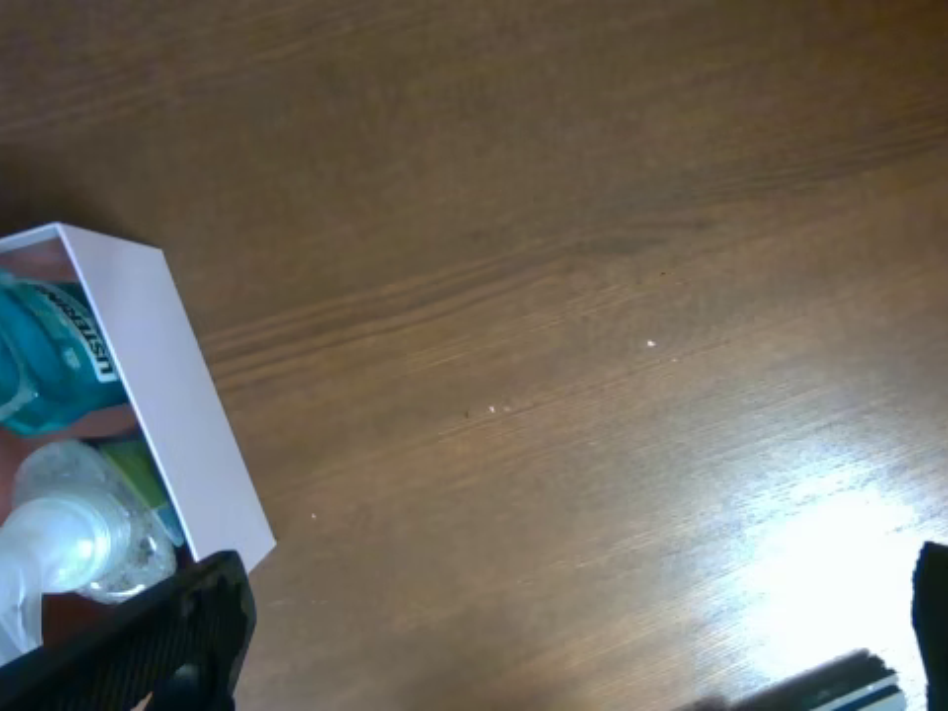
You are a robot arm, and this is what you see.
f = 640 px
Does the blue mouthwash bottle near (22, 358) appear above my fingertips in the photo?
yes
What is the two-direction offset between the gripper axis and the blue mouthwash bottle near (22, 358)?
20.9cm to the left and 3.3cm down
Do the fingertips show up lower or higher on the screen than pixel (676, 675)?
higher
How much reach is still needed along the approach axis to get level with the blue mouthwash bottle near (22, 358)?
15.0cm
